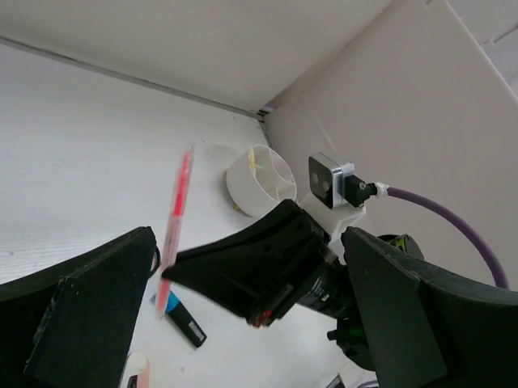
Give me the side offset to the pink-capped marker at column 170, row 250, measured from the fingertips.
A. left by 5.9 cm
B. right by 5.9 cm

A

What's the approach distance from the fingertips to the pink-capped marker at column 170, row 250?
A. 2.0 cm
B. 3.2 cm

B

